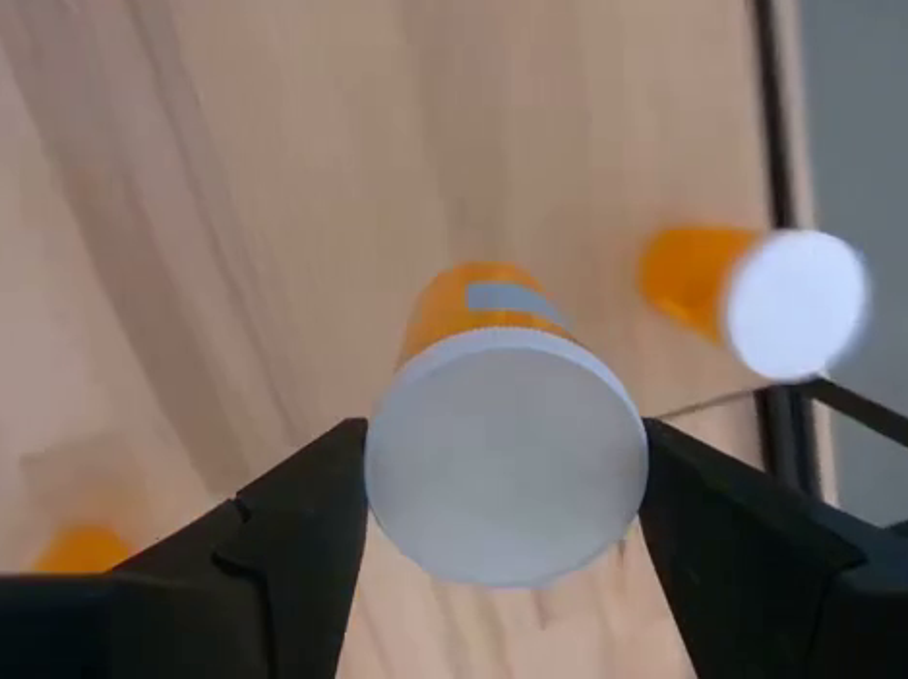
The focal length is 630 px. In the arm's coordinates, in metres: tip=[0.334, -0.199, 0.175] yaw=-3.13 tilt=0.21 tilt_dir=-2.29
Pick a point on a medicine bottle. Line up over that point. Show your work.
Medicine bottle: at (502, 438)
Spot straight below the gripper: (508, 441)
Error right in the picture ~ -0.004 m
Error up in the picture ~ 0.006 m
Picture right, in the arm's axes = (cos(yaw), sin(yaw)) = (cos(-3.13), sin(-3.13)) = (-1.000, -0.012)
Picture up, in the arm's axes = (-sin(yaw), cos(yaw)) = (0.012, -1.000)
Move = error right * picture right + error up * picture up = -0.004 * (-1.000, -0.012) + 0.006 * (0.012, -1.000) = (0.004, -0.006) m
Goal = tip + move = (0.334, -0.199) + (0.004, -0.006) = (0.338, -0.205) m
Length of the move = sqrt(0.004**2 + (-0.006)**2) = 0.007 m
Lined up already (within 0.02 m)? 0.007 < 0.02, so yes
